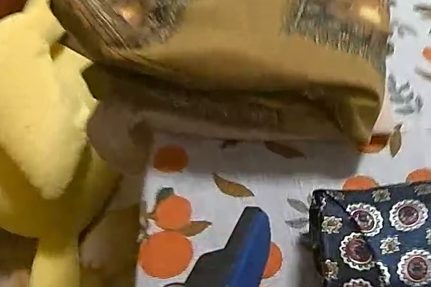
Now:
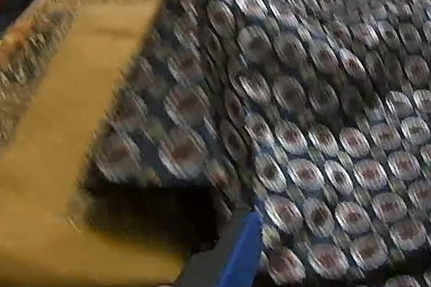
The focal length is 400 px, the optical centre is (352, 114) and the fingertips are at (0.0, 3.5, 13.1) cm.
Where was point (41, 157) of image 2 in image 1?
[238, 3]
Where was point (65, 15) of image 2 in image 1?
out of view
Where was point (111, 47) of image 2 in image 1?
out of view
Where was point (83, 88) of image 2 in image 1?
out of view
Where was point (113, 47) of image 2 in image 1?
out of view
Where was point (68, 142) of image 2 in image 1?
out of view
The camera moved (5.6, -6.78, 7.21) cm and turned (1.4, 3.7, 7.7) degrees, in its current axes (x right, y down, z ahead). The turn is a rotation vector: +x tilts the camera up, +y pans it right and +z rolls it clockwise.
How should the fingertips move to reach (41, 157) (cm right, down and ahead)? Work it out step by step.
In image 1: (238, 3)
Lens distortion: too large to triangulate
Depth: about 14.1 cm
Right of the camera: about -14.2 cm
Down from the camera: about 1.9 cm
From the fingertips = (right, down, depth) - fingertips = (-14.2, 1.9, 14.1) - (0.0, 3.5, 13.1) = (-14.2, -1.6, 1.0) cm
Between the fingers? no
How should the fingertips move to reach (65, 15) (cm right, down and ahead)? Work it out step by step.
In image 1: out of view, so can't triangulate
Depth: about 20.4 cm
Right of the camera: about -18.7 cm
Down from the camera: about -6.4 cm
From the fingertips = (right, down, depth) - fingertips = (-18.7, -6.4, 20.4) - (0.0, 3.5, 13.1) = (-18.7, -9.9, 7.3) cm
Between the fingers? no
